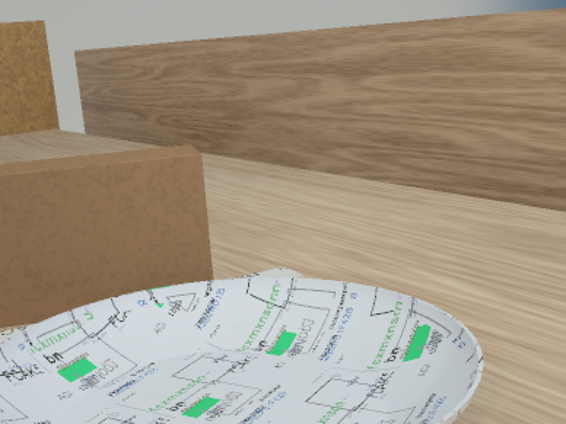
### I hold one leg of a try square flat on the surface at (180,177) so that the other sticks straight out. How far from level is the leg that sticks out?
0°

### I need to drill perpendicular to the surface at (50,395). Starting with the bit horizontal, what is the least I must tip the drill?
64°

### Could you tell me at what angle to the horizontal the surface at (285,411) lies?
0°

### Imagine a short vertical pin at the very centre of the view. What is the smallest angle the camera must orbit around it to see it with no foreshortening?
12°

